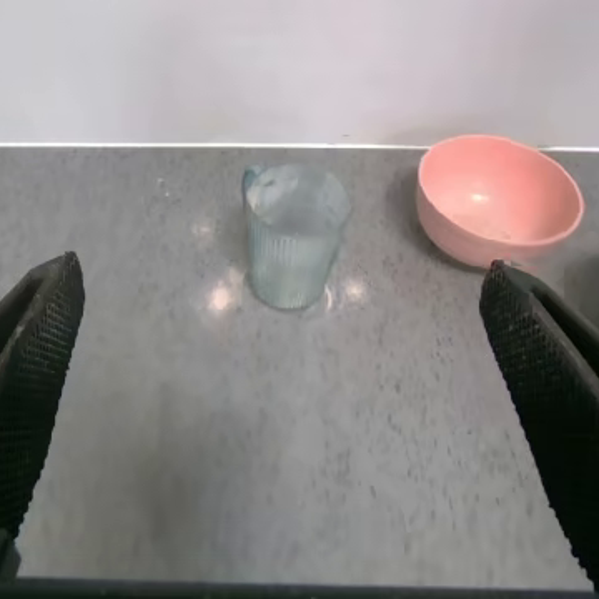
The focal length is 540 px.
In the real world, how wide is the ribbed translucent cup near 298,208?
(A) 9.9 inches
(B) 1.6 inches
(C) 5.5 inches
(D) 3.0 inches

D

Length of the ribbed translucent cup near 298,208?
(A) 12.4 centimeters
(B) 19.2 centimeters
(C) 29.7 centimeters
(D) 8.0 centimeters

A

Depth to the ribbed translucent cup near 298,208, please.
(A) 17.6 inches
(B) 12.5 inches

A

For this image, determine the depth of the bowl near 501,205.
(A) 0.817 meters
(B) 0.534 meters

B

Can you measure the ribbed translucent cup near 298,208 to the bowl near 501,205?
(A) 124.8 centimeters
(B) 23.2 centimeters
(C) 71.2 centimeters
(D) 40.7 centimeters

B

